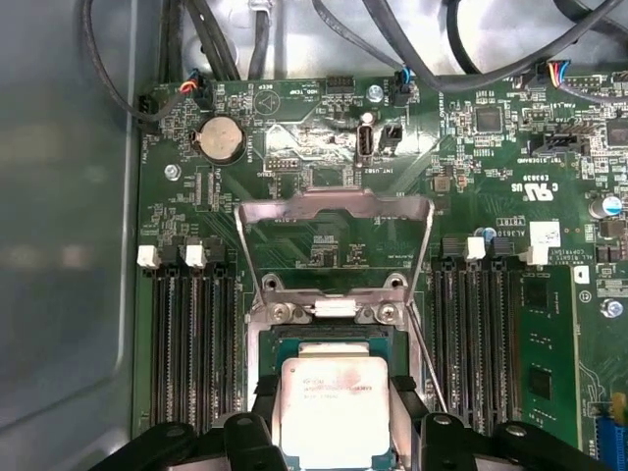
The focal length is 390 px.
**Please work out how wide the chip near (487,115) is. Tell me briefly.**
Best guess: 0.011 metres.

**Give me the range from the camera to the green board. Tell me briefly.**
Close to 0.176 metres.

